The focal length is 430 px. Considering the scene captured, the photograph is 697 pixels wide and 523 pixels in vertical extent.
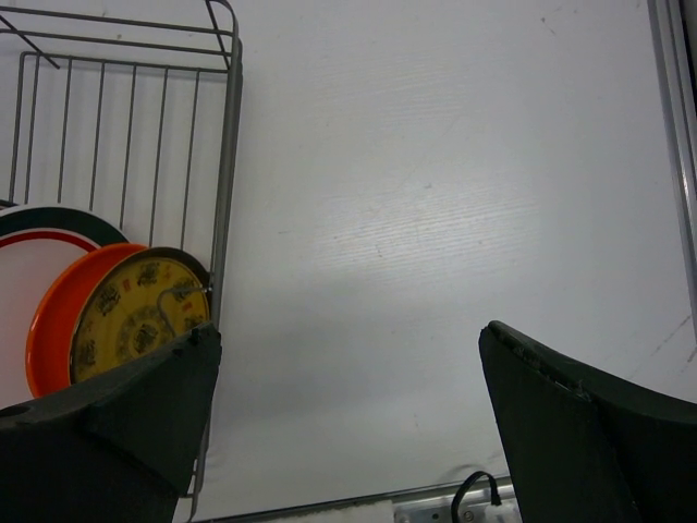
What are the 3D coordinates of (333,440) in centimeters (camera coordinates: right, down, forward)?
(-2.0, 17.5, 42.5)

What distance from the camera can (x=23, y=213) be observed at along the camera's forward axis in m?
0.29

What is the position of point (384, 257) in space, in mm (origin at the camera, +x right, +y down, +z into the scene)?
(31, -7, 424)

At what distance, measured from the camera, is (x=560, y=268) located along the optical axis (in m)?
0.43

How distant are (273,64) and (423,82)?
14.9 centimetres

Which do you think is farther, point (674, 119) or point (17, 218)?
point (674, 119)

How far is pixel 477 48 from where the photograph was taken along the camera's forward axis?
42.5 cm

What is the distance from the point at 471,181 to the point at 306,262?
181 mm

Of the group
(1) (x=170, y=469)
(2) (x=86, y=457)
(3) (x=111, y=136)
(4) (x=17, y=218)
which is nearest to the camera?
(2) (x=86, y=457)

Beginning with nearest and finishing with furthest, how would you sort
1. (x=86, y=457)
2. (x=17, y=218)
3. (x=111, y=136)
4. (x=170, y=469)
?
(x=86, y=457) → (x=170, y=469) → (x=17, y=218) → (x=111, y=136)

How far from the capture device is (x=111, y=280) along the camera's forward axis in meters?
0.31

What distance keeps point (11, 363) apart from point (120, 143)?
22.7cm

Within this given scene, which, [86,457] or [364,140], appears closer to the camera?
[86,457]

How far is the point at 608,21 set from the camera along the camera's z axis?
42.7 cm

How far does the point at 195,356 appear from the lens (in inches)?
4.91

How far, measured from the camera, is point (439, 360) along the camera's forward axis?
42.5cm

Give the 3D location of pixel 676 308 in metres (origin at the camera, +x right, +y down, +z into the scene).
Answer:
(0.327, 0.045, 0.429)

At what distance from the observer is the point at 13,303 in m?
0.29

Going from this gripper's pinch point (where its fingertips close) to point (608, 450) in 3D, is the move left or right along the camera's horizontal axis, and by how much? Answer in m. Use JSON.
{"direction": "right", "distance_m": 0.047}

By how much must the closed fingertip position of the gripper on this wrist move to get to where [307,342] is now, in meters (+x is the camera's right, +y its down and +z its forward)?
(-0.044, 0.054, 0.275)

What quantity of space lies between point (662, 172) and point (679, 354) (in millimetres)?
185

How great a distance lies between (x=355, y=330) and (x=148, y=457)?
1.090 feet

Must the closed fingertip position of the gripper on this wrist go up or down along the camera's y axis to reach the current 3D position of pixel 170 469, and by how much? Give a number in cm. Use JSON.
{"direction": "down", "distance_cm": 2.8}

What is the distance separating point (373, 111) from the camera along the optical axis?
0.42m

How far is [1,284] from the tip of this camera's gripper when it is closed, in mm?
269

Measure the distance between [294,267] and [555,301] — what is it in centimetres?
26.3

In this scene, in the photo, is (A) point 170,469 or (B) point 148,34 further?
(B) point 148,34
